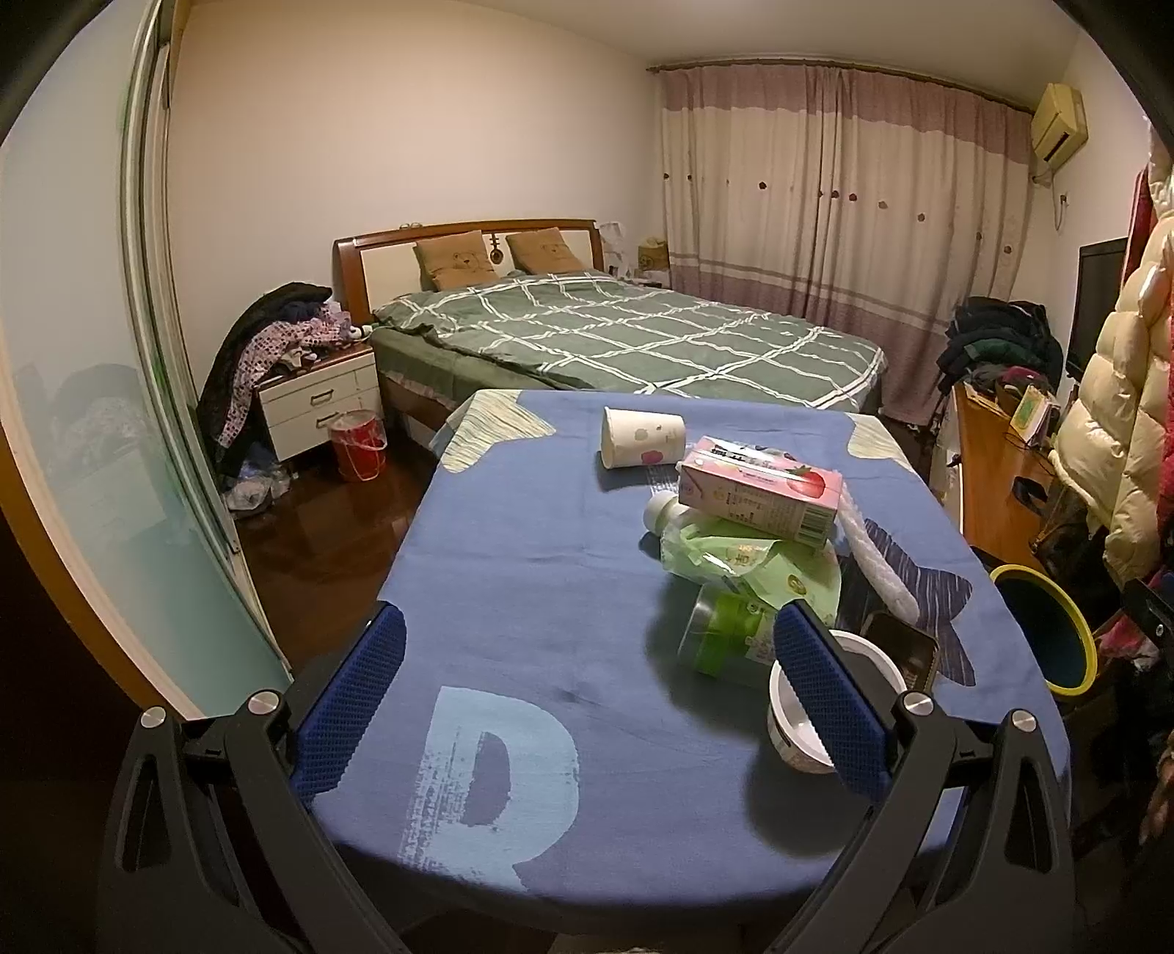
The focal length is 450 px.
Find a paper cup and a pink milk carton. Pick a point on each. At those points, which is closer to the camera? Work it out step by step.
Paper cup: pixel (633, 439), depth ≈ 46.6 cm
Pink milk carton: pixel (768, 492), depth ≈ 29.9 cm
Comparison: 29.9 < 46.6
Answer: pink milk carton
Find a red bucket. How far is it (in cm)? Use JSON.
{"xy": [356, 432], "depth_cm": 175.1}
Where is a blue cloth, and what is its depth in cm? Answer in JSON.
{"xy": [544, 770], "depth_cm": 22.1}
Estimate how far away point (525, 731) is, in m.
0.243
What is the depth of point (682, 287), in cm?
332.5
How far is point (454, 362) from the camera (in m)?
1.547
